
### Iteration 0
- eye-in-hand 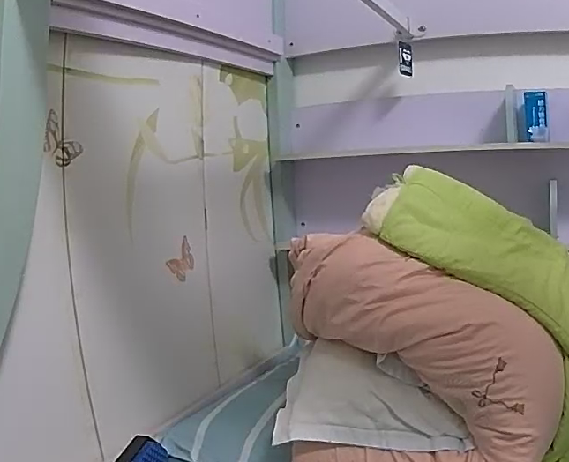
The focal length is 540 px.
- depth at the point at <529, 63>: 4.1 feet

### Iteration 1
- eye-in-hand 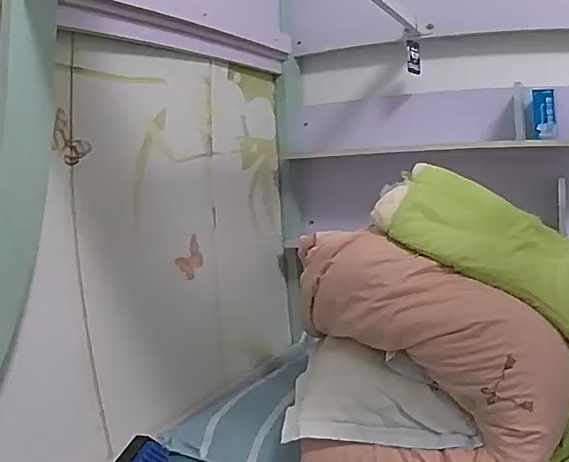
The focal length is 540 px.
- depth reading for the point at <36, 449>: 2.6 feet
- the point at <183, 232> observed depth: 3.8 feet
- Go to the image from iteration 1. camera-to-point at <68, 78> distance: 2.9 feet
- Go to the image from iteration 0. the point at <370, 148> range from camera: 4.7 feet
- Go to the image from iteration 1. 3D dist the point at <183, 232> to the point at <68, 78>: 1.4 feet
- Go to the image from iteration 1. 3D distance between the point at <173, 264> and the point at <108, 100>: 1.2 feet
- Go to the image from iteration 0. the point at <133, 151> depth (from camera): 3.5 feet
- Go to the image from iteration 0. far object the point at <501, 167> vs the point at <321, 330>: the point at <501, 167>
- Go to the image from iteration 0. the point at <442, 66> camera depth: 4.5 feet
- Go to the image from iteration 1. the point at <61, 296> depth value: 2.9 feet
